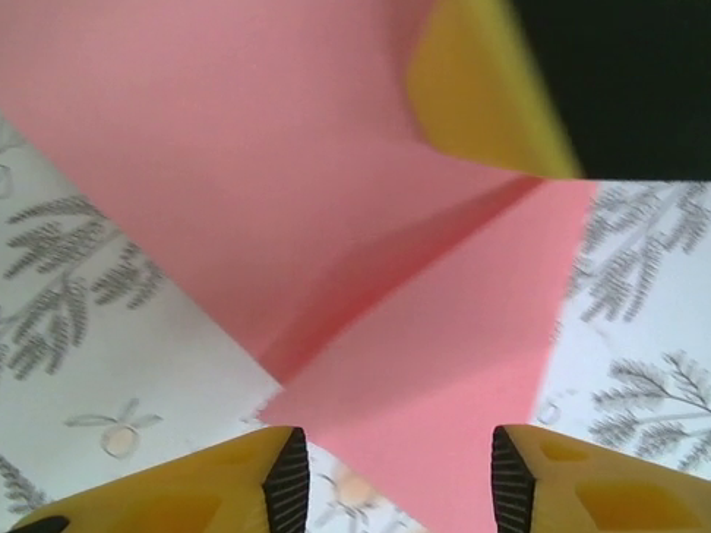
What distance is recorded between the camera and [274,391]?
15.8 centimetres

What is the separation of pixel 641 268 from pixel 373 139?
9.1 cm

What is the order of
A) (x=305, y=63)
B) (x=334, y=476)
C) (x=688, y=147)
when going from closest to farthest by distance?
(x=688, y=147) < (x=305, y=63) < (x=334, y=476)

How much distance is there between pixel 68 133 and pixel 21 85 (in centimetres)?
1.5

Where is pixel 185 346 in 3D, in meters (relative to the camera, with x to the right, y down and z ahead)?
(-0.045, 0.021, 0.154)

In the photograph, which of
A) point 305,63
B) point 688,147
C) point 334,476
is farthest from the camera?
point 334,476

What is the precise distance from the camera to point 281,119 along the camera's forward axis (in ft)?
0.464

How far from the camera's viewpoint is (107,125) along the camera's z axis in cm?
14.1

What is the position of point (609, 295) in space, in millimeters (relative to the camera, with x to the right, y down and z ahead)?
(76, 9, 167)

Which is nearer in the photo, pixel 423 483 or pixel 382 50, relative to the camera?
pixel 382 50

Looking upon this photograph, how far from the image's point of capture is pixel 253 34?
0.138 meters

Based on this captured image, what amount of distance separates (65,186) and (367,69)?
0.082 meters

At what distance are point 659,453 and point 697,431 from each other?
15 mm

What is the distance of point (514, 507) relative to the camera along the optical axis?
0.079 meters

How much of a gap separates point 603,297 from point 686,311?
0.096 ft

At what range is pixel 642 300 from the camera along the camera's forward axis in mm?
169

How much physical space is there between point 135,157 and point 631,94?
0.378 ft

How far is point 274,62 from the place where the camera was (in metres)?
0.140

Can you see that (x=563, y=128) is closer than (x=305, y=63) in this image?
Yes

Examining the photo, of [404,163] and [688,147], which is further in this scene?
[404,163]

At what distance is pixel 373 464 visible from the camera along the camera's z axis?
16.1cm

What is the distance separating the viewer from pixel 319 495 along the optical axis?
16.3cm

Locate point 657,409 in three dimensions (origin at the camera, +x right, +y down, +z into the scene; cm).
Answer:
(9.4, 4.4, 17.3)
